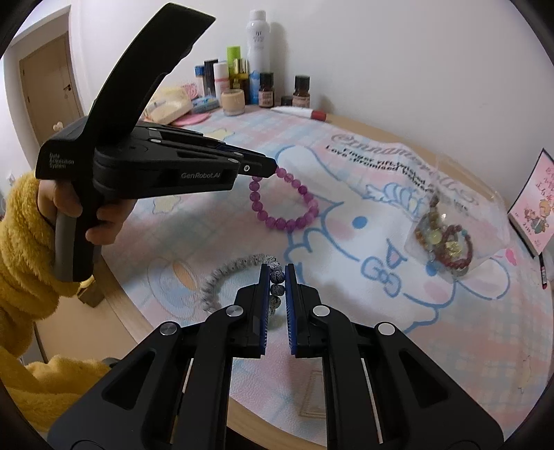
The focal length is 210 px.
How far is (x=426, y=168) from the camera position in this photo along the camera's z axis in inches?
10.77

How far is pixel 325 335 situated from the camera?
0.228 ft

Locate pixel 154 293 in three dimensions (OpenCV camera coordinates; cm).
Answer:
(-10.0, 6.1, 14.7)

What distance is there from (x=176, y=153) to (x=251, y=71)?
42.6cm

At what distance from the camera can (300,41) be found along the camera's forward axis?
0.34 meters

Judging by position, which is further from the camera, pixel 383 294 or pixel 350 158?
pixel 350 158

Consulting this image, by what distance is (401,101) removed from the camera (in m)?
0.32

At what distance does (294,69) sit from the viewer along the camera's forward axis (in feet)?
1.32

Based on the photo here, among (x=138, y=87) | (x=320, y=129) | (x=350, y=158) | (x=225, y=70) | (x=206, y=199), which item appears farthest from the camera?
(x=225, y=70)

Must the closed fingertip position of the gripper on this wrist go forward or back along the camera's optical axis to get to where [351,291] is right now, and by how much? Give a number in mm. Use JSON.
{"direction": "forward", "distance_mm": 20}

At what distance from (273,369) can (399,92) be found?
471 millimetres

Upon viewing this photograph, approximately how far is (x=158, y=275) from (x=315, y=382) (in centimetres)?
14.9

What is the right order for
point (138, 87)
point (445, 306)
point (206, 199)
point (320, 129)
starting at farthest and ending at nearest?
1. point (320, 129)
2. point (206, 199)
3. point (445, 306)
4. point (138, 87)

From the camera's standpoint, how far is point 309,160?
10.79 inches

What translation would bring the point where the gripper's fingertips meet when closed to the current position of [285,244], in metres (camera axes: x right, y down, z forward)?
(0.007, -0.015, 0.055)

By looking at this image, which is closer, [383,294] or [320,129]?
[383,294]

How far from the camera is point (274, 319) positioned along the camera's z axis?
5.39 inches

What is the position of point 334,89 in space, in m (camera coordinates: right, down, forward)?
(0.128, -0.284, 0.390)

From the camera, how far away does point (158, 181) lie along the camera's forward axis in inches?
3.55

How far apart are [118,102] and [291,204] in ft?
0.58

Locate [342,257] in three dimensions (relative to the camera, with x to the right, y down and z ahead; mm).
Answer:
(57, 33, 173)

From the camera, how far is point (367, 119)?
394 millimetres

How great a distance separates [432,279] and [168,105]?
1.723 ft

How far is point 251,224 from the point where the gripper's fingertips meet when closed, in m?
0.08

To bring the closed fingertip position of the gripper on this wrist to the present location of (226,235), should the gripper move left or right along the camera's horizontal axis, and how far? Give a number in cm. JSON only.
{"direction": "left", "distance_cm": 4.6}

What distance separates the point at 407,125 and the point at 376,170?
0.665 feet

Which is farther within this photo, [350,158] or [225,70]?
[225,70]
